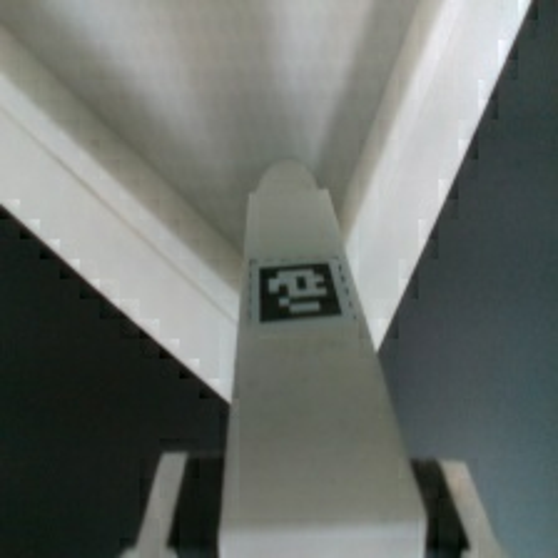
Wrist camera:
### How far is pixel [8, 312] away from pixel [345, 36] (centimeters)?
17.6 centimeters.

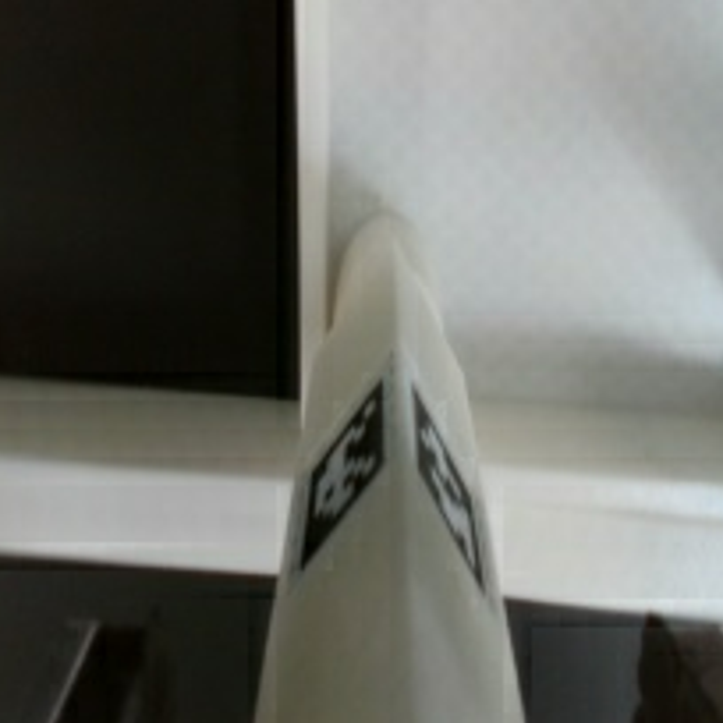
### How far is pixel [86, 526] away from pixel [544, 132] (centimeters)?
15.9 centimeters.

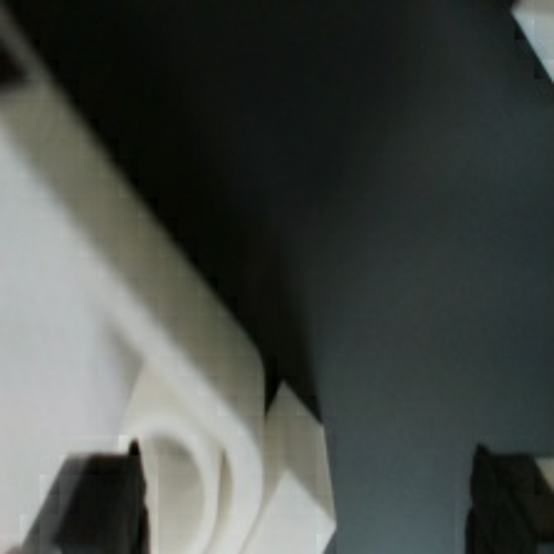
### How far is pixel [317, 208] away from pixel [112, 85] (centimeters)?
7.0 centimeters.

